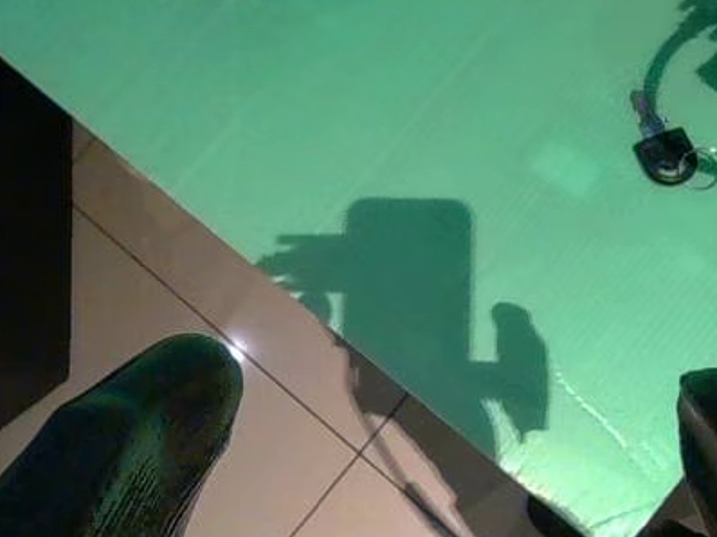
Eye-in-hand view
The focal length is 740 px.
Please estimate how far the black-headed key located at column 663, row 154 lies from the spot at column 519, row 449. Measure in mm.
Close to 123 millimetres.
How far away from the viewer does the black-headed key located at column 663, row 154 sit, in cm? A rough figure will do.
I'd estimate 27 centimetres.
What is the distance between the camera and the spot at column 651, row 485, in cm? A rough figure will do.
It's 24 centimetres away.
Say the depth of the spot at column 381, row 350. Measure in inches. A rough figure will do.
Looks like 11 inches.
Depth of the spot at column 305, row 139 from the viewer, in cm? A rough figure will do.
Approximately 30 centimetres.
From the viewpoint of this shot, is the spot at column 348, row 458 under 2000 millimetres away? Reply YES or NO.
YES
